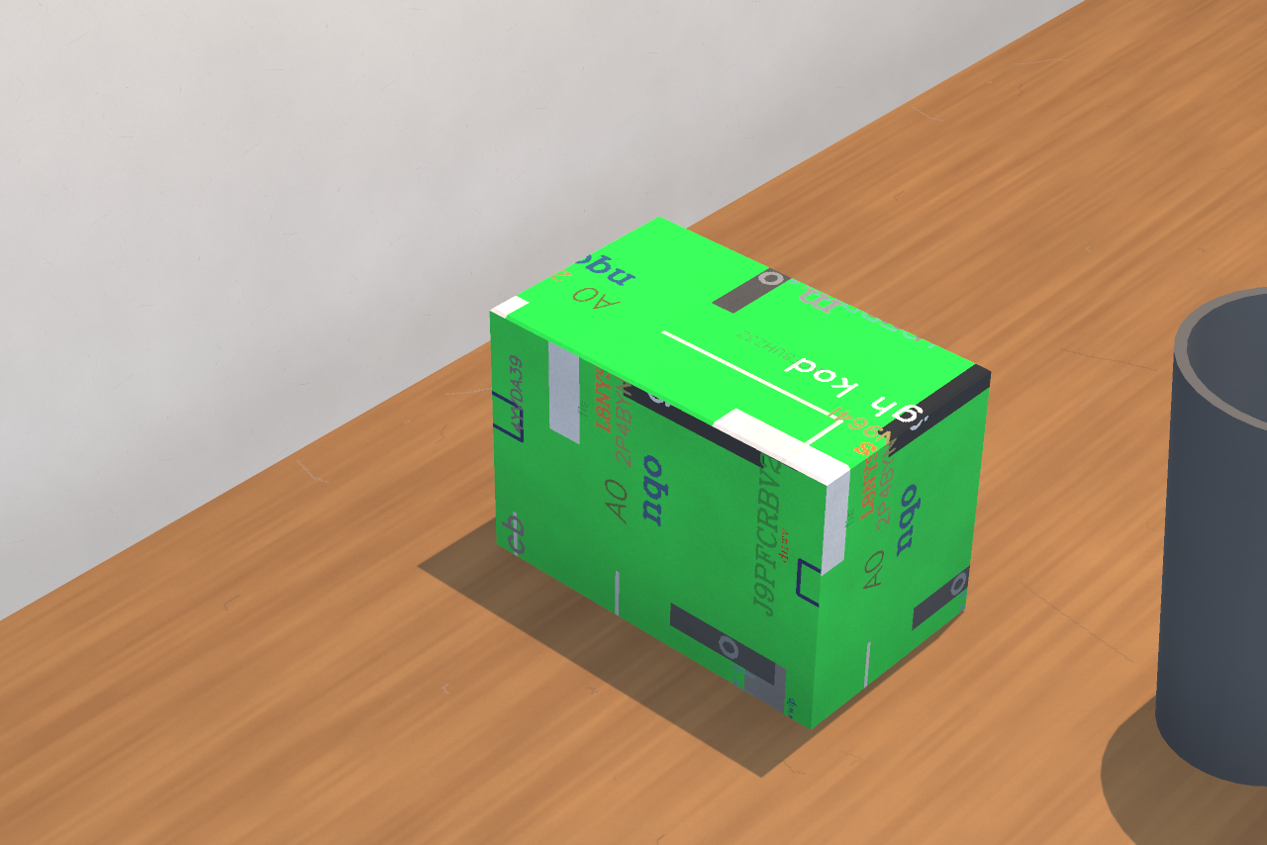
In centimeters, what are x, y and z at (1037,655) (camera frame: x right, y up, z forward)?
(10.9, -6.3, 66.8)

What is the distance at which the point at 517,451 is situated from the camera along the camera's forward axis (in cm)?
67.8

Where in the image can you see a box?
(736, 463)

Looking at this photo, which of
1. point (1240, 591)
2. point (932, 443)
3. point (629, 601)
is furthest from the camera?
point (629, 601)

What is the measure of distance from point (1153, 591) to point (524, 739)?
0.604ft

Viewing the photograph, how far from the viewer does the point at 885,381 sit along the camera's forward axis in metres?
0.63

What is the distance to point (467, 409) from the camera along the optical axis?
2.496ft

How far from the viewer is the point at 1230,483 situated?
1.880ft

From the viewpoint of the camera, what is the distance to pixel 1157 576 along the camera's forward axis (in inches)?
27.40

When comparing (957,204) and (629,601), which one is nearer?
(629,601)

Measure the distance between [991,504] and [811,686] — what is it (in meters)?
0.12

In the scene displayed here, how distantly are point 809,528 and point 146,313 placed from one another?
22.2 cm

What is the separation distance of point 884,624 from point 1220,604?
93mm

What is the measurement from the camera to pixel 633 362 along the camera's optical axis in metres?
0.64

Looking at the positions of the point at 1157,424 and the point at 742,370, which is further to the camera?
the point at 1157,424

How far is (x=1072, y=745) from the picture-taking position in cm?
63.9

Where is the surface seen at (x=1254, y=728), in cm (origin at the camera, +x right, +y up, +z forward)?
(15.4, -7.6, 61.4)

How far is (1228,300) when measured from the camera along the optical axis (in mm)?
603
